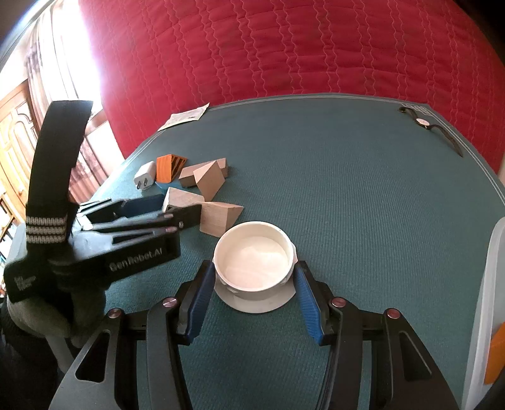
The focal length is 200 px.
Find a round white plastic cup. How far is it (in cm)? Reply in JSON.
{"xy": [255, 256], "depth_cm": 12.7}
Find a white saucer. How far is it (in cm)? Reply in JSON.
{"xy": [286, 292], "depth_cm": 11.7}
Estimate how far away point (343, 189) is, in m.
0.173
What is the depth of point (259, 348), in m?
0.100
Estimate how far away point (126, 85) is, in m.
0.499
